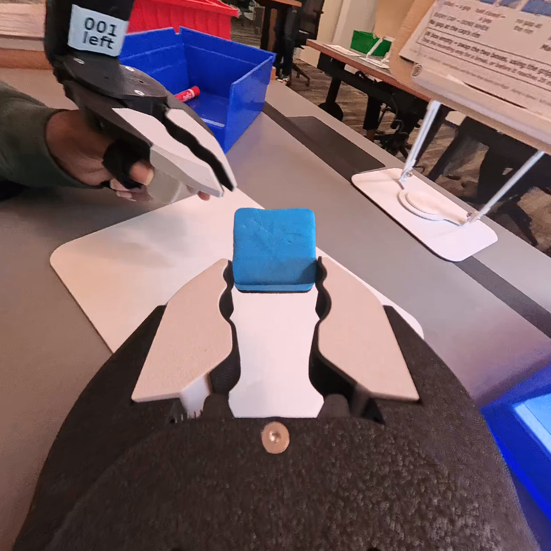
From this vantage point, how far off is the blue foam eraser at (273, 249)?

~135 millimetres

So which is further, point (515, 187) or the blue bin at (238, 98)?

Point (515, 187)

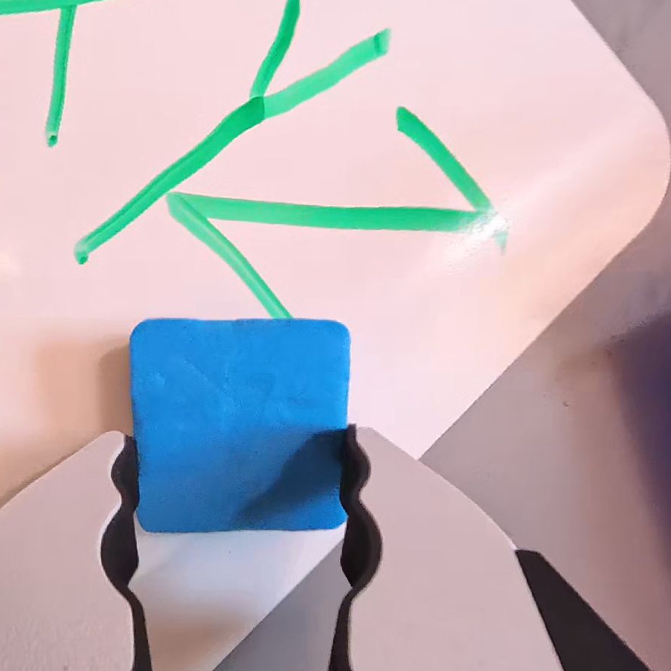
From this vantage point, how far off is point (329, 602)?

~156 millimetres

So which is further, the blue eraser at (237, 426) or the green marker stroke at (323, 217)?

The green marker stroke

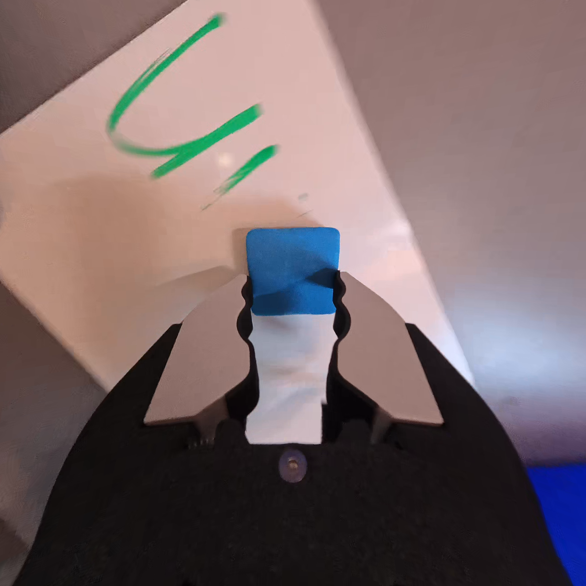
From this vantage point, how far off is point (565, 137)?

~142 millimetres

